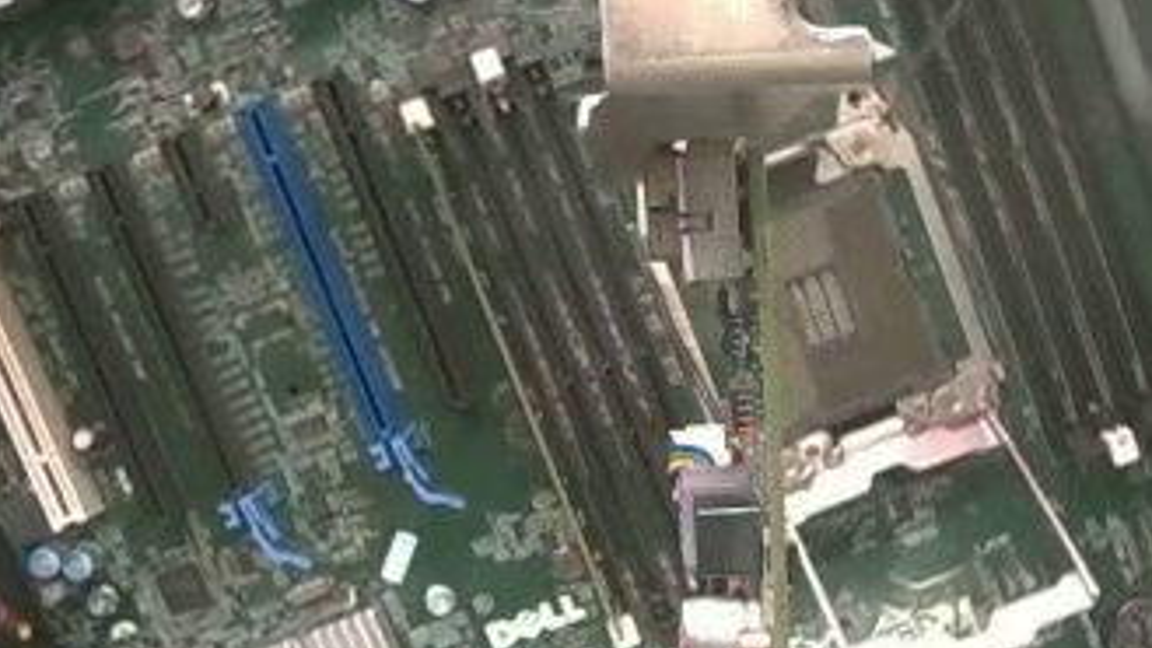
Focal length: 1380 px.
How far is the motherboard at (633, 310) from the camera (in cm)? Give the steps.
True size ~ 30.5 cm
Endpoints: (30, 575), (1114, 99)
Size in pixels = sqrt((1114 - 30)**2 + (575 - 99)**2) = 1184 px
Distance from the camera = focal length * true size / size in pixels = 1380 * 30.5 / 1184 = 35.5 cm
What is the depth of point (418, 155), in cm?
34.8
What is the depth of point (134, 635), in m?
0.360
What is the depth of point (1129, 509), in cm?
36.8
